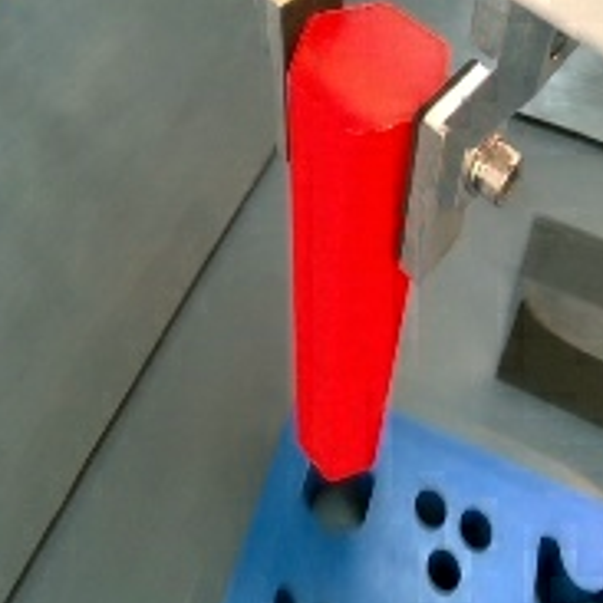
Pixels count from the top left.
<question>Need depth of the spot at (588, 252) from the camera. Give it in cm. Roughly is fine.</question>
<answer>40 centimeters.</answer>
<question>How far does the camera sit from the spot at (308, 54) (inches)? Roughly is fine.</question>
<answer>5 inches.</answer>
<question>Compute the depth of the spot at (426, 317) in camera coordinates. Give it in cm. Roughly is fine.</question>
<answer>42 centimeters.</answer>
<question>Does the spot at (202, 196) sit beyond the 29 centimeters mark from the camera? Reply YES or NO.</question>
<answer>YES.</answer>
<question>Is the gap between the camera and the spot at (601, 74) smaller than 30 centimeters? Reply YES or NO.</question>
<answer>NO.</answer>
